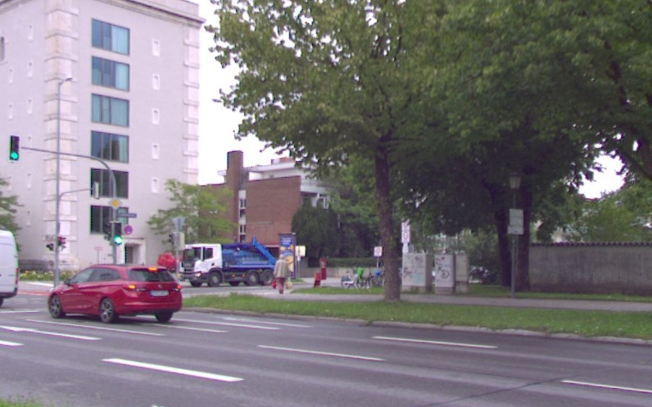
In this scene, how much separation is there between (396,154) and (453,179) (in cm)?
1393

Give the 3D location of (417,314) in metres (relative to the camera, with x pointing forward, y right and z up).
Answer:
(20.01, 2.46, -2.90)

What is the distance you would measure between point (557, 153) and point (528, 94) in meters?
9.85

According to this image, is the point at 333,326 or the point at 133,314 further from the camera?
the point at 333,326

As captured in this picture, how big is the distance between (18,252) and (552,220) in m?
26.8

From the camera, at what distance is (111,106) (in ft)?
198

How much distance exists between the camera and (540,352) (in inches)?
510

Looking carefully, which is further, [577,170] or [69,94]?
[69,94]

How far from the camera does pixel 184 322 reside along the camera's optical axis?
20.4 metres

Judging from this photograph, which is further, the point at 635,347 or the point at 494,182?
the point at 494,182

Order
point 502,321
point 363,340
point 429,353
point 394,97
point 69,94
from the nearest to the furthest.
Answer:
1. point 429,353
2. point 363,340
3. point 502,321
4. point 394,97
5. point 69,94

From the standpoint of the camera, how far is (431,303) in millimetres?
24834

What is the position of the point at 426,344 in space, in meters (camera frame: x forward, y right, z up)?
(14.27, 1.94, -2.65)

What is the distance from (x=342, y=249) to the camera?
77218 mm

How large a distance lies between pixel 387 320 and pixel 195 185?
4880 cm

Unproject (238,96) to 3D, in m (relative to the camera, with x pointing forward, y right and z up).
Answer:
(23.22, -2.64, 3.16)

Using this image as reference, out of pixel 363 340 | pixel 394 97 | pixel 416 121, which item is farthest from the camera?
pixel 416 121

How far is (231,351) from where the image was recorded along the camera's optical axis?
12.8 meters

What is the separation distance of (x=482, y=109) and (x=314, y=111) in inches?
170

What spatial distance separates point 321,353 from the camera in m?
12.5

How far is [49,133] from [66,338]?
151ft

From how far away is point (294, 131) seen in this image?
19915mm

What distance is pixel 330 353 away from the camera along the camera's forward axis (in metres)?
12.5
